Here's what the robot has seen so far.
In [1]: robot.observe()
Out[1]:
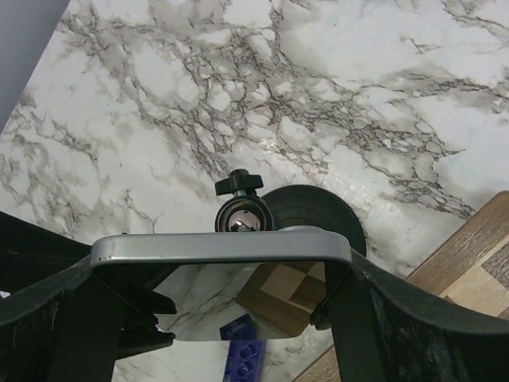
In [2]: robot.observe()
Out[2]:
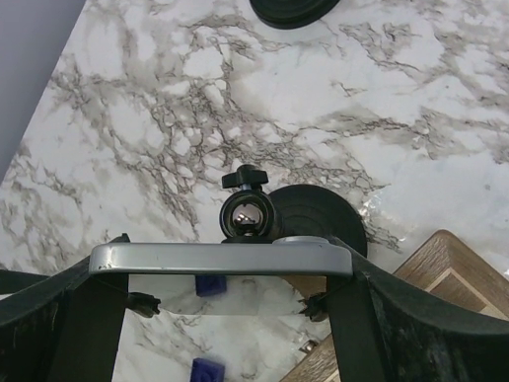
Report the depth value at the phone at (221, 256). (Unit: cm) 9.8
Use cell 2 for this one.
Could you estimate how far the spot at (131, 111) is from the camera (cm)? 48.7
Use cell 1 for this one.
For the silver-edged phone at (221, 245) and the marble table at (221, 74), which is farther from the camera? marble table
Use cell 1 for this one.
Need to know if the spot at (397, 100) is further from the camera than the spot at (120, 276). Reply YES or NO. YES
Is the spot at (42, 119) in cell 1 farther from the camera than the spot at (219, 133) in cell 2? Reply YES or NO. YES
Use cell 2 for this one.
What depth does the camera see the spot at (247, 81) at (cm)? 41.6
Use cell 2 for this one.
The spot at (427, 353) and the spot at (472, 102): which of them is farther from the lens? spot at (472, 102)
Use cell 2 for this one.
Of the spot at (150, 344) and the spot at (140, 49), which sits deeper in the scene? spot at (140, 49)
